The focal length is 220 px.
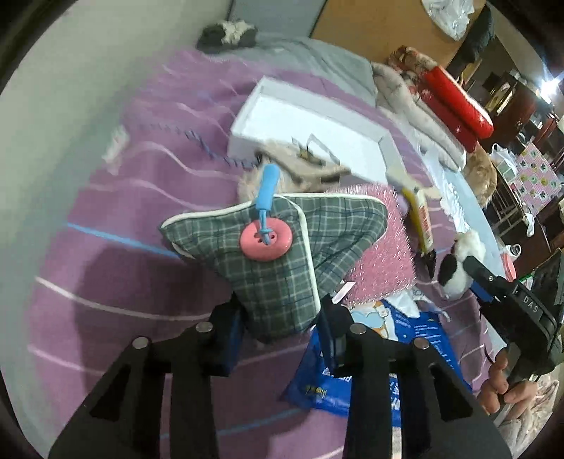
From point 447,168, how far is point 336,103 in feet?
3.022

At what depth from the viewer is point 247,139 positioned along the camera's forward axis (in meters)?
0.226

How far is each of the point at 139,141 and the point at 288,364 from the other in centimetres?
22.7

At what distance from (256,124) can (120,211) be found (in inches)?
9.58

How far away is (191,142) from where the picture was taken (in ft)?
0.647

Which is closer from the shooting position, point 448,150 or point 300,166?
point 300,166

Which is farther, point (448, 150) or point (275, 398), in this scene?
point (448, 150)

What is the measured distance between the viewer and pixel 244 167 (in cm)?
23.9

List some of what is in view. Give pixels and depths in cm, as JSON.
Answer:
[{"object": "dog", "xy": [465, 247], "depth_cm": 16.6}, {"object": "green plaid cushion", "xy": [275, 268], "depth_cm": 9.7}, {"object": "pink button", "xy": [266, 240], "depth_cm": 9.8}, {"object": "pink spiky cushion", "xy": [381, 254], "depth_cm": 16.1}, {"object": "white shallow box", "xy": [247, 138], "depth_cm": 22.5}, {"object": "blue printed bag", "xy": [333, 394], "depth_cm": 11.1}]

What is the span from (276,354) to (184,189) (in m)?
0.153

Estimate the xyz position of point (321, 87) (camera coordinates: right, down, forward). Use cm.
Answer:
(9.3, -32.6, 39.9)

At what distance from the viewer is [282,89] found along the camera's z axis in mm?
332

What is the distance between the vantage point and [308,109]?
0.364m

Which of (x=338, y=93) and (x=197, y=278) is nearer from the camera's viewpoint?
(x=197, y=278)

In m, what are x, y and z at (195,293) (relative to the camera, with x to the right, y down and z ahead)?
(-0.060, 0.043, 0.142)

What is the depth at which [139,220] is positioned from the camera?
0.445ft

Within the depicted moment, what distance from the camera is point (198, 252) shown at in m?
0.110

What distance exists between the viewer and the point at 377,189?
0.548 ft
